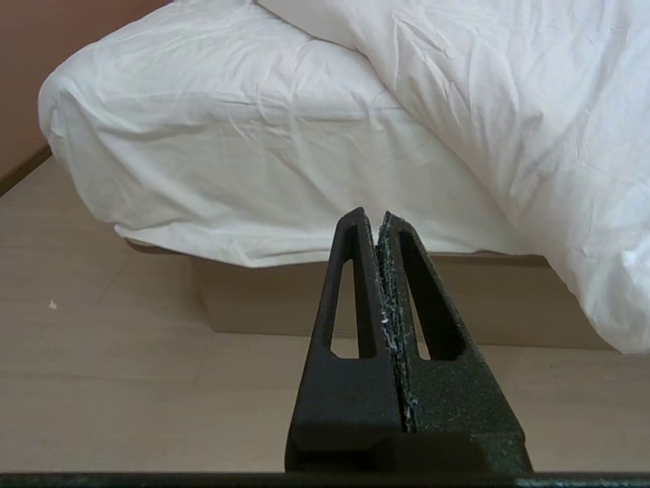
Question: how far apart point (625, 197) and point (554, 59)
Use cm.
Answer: 17.4 cm

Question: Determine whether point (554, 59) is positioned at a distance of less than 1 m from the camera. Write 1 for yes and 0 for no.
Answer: 1

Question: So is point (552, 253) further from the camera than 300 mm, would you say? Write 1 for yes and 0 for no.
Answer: 1

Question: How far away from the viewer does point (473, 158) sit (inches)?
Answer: 20.6 in

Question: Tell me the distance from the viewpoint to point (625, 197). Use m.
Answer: 0.410 m

